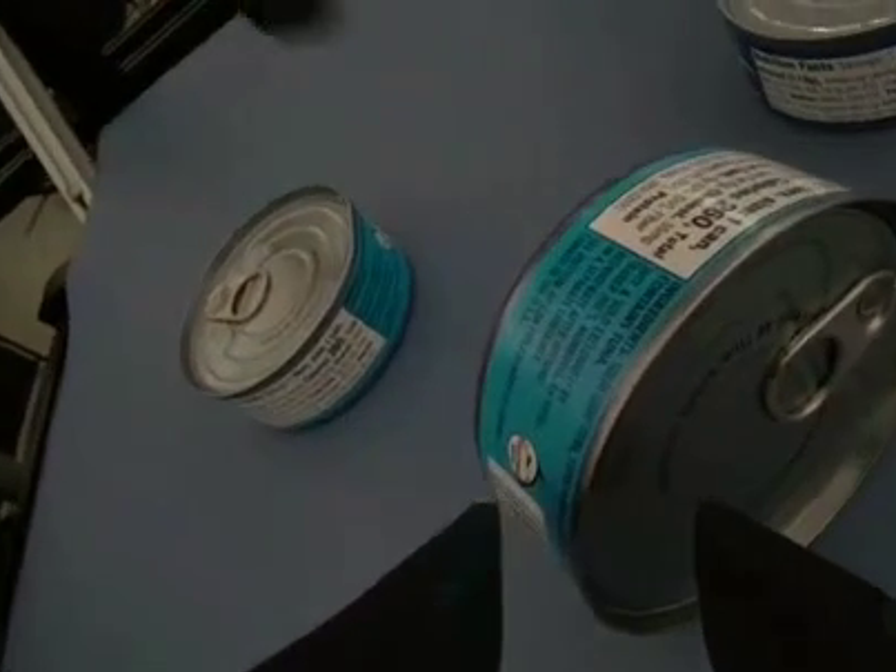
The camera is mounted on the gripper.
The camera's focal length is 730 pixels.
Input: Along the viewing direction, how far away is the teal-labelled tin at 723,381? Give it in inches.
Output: About 4.3 in from the camera.
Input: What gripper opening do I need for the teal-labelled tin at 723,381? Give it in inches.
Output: I'd put it at 2.8 in.
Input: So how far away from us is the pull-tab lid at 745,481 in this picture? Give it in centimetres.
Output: Approximately 12.8 cm.
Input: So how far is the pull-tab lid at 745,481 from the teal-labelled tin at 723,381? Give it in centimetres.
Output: Estimated: 2.7 cm.
